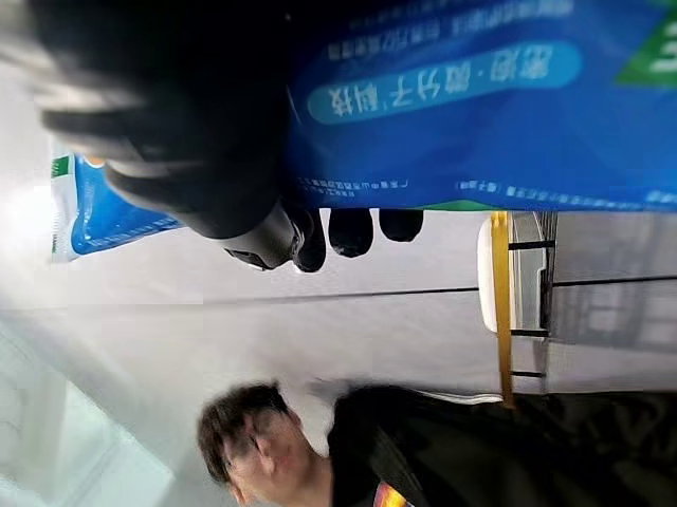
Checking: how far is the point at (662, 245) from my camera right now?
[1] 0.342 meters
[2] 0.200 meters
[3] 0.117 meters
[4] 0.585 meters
[1]

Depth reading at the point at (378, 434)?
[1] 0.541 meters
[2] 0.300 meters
[1]

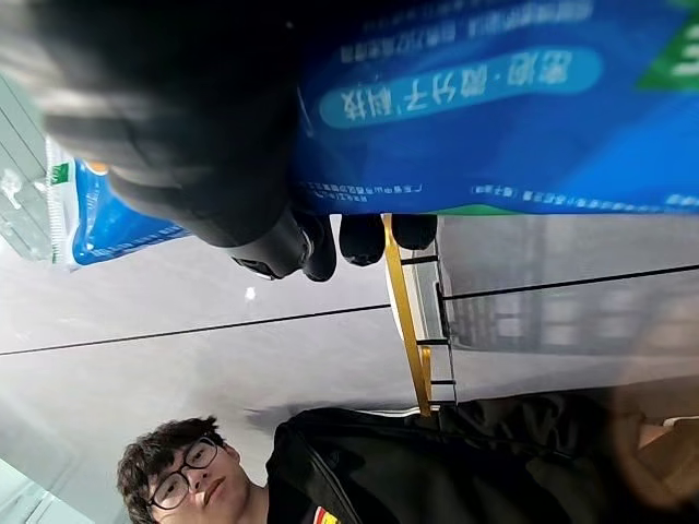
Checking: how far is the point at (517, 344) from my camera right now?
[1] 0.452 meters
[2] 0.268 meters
[1]

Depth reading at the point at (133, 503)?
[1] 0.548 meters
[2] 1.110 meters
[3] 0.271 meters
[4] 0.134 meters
[1]

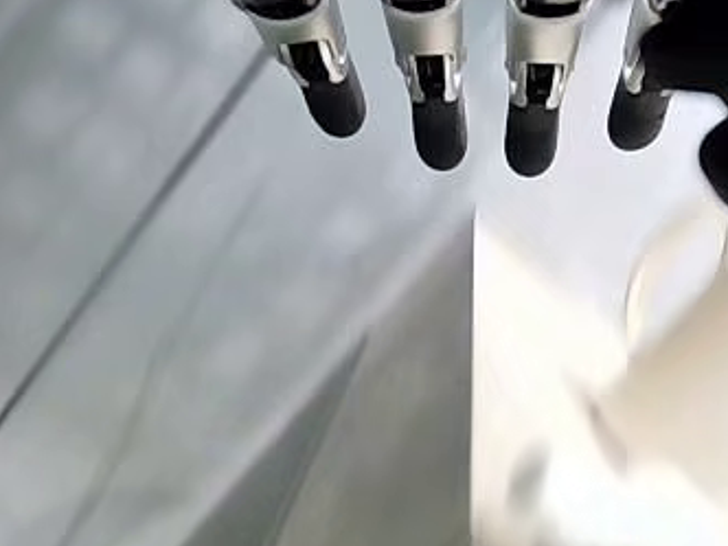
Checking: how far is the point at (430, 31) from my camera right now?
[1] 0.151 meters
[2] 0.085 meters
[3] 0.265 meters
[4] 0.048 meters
[1]

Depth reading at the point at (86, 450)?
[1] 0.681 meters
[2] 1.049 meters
[1]

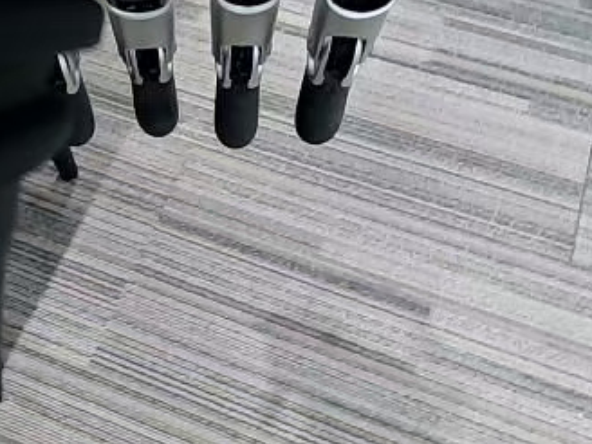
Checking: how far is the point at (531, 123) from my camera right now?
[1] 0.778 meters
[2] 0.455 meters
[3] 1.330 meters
[1]

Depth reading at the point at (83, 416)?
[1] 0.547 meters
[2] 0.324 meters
[1]

